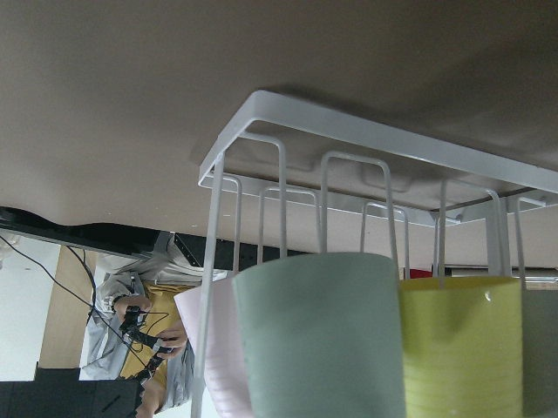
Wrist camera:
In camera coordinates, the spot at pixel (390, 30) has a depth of 14cm.
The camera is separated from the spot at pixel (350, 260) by 16cm.
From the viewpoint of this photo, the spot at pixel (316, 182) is 31cm away.
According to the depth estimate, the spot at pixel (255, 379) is 16cm from the camera.
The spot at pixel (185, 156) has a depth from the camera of 28cm.
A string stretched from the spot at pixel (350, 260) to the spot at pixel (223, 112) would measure 11cm.
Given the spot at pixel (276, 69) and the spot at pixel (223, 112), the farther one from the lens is the spot at pixel (223, 112).
